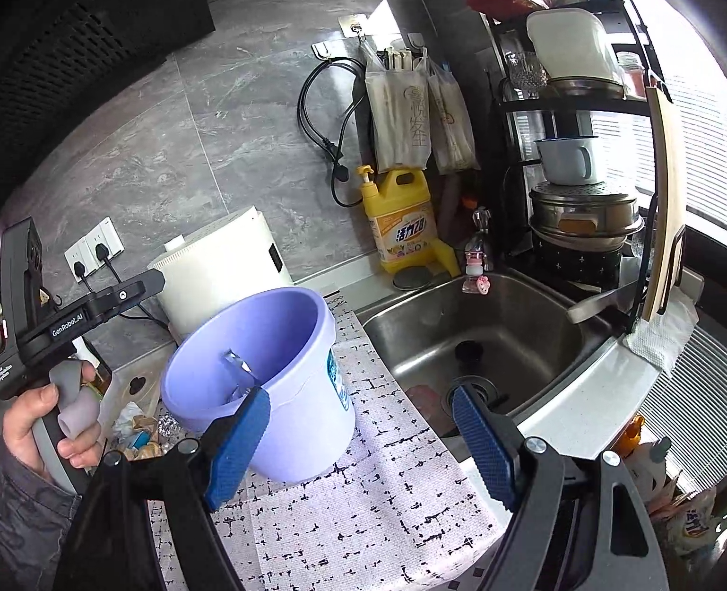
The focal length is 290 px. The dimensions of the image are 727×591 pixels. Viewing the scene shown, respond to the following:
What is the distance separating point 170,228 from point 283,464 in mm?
519

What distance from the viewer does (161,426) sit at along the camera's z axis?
363 mm

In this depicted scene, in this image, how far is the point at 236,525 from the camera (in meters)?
0.234

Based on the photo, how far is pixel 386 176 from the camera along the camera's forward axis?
55.9 centimetres

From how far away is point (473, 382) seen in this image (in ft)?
1.721

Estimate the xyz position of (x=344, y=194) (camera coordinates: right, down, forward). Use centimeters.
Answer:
(-4.0, -21.7, 59.9)

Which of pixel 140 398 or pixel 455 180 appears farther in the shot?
pixel 455 180

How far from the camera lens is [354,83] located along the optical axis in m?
0.501

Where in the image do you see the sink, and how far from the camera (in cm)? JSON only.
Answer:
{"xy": [479, 336], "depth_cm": 58.7}

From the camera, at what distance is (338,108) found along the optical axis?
51.7 centimetres

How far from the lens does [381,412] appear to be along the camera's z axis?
13.46 inches

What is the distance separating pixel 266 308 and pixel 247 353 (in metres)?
0.069

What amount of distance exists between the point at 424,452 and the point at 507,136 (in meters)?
0.586

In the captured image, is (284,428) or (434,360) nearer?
(284,428)

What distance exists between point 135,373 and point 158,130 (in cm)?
57.7

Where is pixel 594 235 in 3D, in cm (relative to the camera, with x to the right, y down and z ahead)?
(34.8, -9.6, 32.8)

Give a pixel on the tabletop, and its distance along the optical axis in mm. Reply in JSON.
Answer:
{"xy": [360, 520], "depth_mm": 225}

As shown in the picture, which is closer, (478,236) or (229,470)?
(229,470)

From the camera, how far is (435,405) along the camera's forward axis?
495 millimetres
